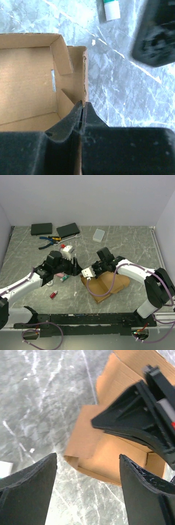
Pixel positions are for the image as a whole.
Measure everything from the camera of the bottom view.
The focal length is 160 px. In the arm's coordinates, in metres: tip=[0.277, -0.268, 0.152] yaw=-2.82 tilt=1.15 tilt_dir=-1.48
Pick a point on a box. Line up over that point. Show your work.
Box: pixel (111, 459)
Spot straight below the gripper: (53, 462)
Error right in the image ≈ 0.114 m
Error up in the image ≈ 0.010 m
Image right, in the arm's axes = (cos(yaw), sin(yaw)) = (cos(-2.82), sin(-2.82)) = (-0.949, -0.316)
Image up, in the arm's axes = (-sin(yaw), cos(yaw)) = (0.316, -0.949)
Move = error right × image right + error up × image up = 0.114 × (-0.949, -0.316) + 0.010 × (0.316, -0.949) = (-0.105, -0.046) m
Target = tip + move = (0.277, -0.268) + (-0.105, -0.046) = (0.172, -0.314) m
Distance to move = √((-0.105)² + (-0.046)²) = 0.115 m
Already lined up (within 0.02 m)? 0.115 ≥ 0.02, so no
